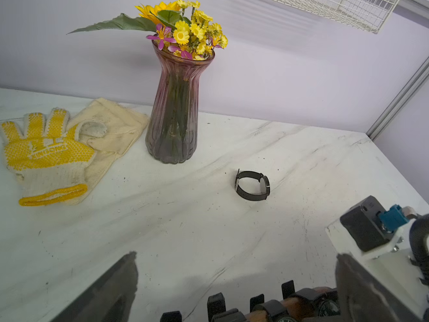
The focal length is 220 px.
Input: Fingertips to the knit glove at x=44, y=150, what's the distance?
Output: 16.0 inches.
